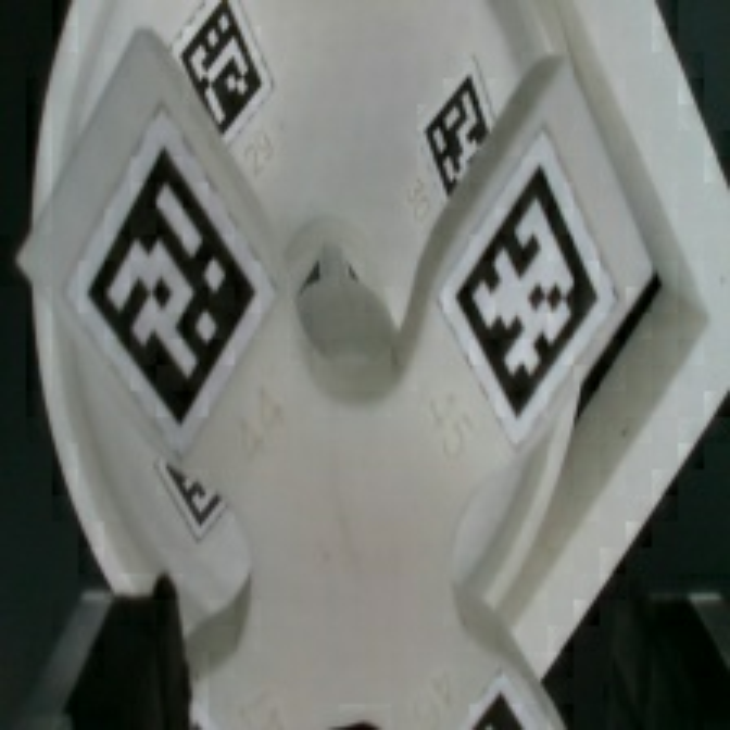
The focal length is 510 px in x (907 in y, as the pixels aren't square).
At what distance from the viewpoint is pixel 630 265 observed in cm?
9.7

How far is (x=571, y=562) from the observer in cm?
21.2

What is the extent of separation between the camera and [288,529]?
99mm

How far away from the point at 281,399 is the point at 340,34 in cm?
11.7

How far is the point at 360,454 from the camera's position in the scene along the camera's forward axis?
9.8 cm

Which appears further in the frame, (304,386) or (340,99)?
(340,99)

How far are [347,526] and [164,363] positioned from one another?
38mm

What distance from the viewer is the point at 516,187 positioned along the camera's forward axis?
0.093 meters

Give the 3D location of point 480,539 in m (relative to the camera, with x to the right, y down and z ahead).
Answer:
(0.049, 0.045, 0.229)

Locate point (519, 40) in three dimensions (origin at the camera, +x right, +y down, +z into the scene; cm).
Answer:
(5.5, -6.6, 19.0)

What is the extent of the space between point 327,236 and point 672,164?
0.409 ft

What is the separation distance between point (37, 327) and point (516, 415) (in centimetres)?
16.6

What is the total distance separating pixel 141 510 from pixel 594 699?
22.0cm

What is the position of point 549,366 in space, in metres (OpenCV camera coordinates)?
(0.034, 0.001, 0.099)

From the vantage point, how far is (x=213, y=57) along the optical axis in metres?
0.184

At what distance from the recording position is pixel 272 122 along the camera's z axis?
19.0cm

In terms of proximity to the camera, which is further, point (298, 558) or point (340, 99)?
point (340, 99)

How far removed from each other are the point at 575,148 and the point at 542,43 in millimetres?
106

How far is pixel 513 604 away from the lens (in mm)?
220

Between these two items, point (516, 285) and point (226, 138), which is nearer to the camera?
point (516, 285)

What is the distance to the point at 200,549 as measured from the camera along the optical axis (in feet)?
0.715
